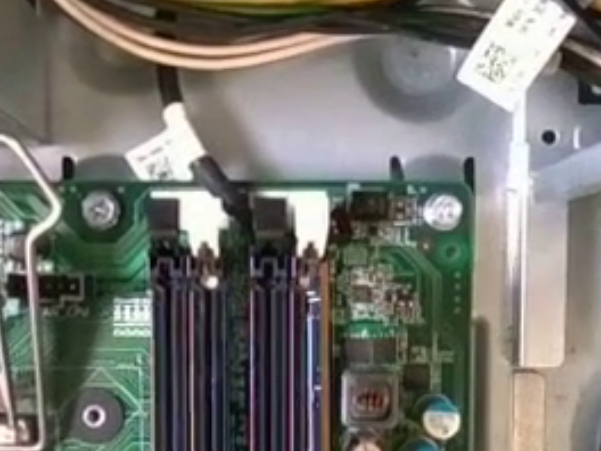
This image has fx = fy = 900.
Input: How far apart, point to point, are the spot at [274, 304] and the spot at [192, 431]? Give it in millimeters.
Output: Around 32 mm.
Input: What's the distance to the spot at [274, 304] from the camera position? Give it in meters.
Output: Approximately 0.179 m.
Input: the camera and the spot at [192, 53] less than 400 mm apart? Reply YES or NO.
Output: YES
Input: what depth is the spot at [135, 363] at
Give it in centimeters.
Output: Around 18.8 cm.
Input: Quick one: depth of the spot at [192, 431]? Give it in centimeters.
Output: That's 18.3 cm.
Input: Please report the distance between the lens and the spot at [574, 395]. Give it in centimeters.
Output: That's 20.7 cm.
